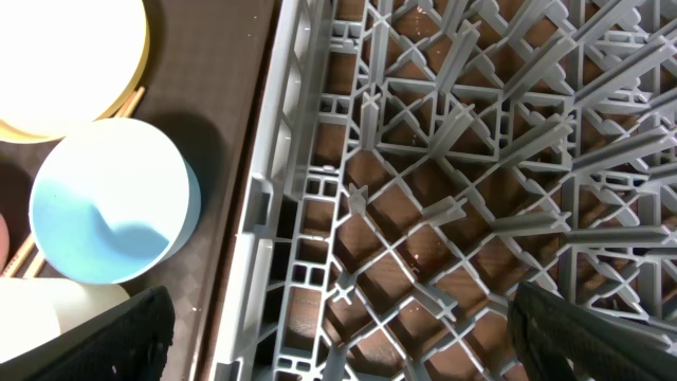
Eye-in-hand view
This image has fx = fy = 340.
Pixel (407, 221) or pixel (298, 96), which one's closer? pixel (298, 96)
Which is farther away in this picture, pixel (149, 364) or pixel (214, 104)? pixel (214, 104)
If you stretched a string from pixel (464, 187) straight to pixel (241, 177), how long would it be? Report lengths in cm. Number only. 17.8
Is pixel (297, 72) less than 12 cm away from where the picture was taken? no
